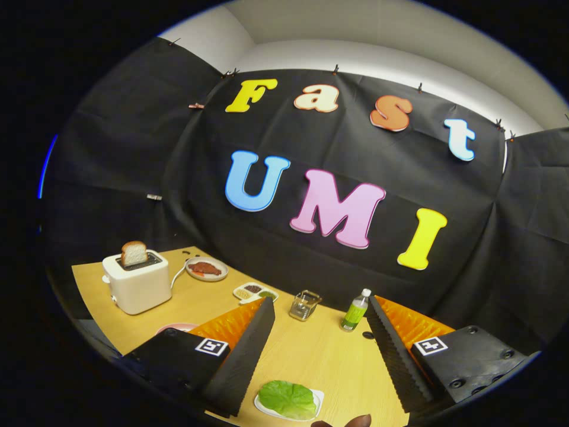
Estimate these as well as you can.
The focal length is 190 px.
Question: Which is farther from the spot the photo was taken from, pixel (330, 244) or the wooden table at (320, 356)?
Answer: Pixel (330, 244)

Question: how far away is pixel (325, 181) from the camera in this shot
Answer: 81.8 cm

Question: What's the range from the camera to pixel (259, 83)?
Answer: 101.3 cm

Question: Give me the depth of pixel (304, 149).
Answer: 86.5 cm

Question: Say the depth of pixel (267, 277).
Answer: 90.4 cm

Question: Pixel (324, 278): less than 150 cm from camera? Write 1 for yes and 0 for no.
Answer: 1

